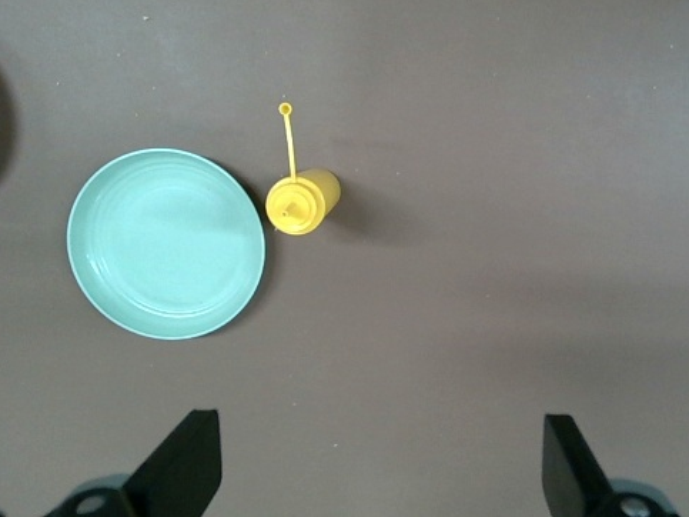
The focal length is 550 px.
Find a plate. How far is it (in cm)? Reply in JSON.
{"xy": [167, 244], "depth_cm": 58.0}
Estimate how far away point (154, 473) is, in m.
0.117
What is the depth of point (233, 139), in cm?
57.3
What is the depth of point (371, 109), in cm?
57.5
